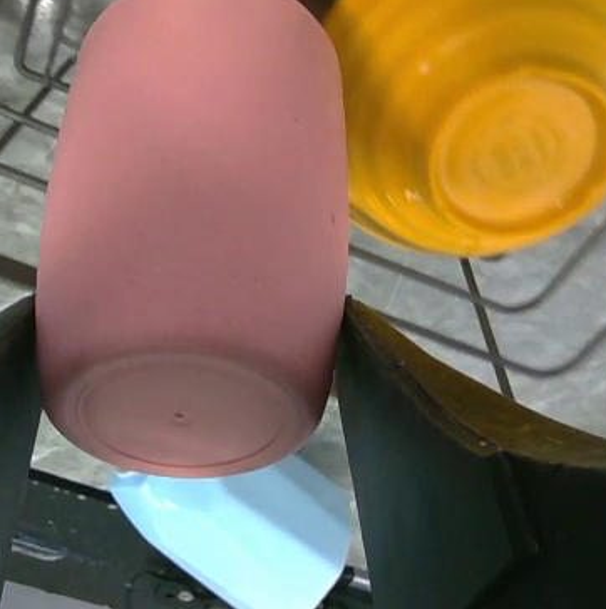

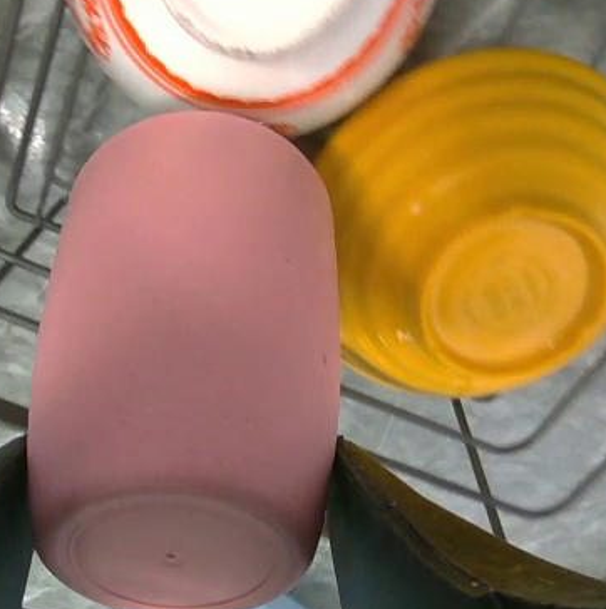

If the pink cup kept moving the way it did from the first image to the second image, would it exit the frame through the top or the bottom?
the bottom
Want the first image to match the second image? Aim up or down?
up
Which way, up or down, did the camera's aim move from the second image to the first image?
down
